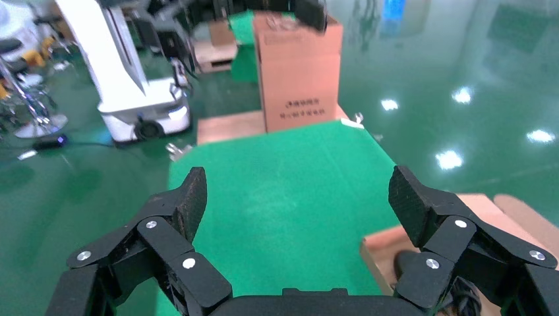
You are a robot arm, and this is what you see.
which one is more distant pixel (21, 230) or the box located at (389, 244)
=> pixel (21, 230)
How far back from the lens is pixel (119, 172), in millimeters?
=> ~1619 mm
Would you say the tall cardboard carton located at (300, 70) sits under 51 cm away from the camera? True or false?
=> false
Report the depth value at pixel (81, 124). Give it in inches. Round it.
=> ~81 in
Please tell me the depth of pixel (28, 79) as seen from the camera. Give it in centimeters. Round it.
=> ~268 cm
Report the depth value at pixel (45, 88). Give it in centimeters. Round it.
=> ~254 cm
